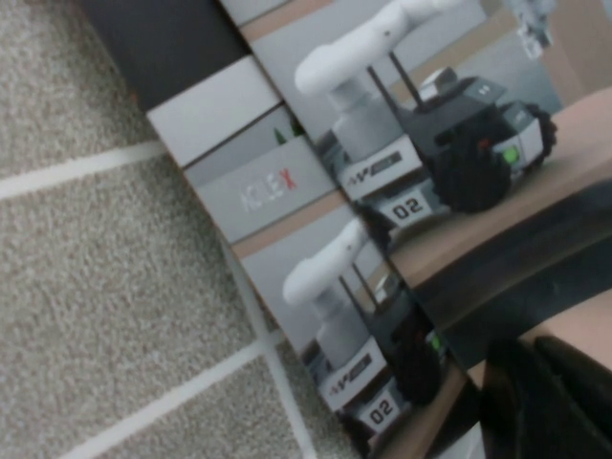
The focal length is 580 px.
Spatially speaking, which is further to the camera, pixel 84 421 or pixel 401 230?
pixel 401 230

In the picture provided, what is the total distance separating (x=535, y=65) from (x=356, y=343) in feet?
0.178

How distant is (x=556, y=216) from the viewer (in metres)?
0.101

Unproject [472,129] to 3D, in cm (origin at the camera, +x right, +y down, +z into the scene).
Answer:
(2.8, -1.7, 9.4)

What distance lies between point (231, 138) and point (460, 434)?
2.71 inches

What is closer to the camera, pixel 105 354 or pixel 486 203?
pixel 105 354

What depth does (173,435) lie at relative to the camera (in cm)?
8.0

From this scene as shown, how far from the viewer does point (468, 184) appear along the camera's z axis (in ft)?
0.315

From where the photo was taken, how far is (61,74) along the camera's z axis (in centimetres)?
7.6

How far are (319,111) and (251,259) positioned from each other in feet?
0.081

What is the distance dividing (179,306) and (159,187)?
17 millimetres

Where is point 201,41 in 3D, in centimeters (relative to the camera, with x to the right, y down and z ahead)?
(-1.4, -2.6, 7.8)

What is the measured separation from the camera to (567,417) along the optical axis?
8.1 cm

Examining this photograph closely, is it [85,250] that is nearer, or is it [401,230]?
[85,250]

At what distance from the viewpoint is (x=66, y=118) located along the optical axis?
0.076 m

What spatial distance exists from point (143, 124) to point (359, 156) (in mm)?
33

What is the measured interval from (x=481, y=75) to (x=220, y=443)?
0.069 metres

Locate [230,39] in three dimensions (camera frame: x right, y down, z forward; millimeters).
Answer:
(-10, -27, 80)

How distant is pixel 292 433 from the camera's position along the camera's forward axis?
0.305 ft

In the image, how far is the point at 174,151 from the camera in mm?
81

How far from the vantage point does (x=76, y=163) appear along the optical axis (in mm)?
76
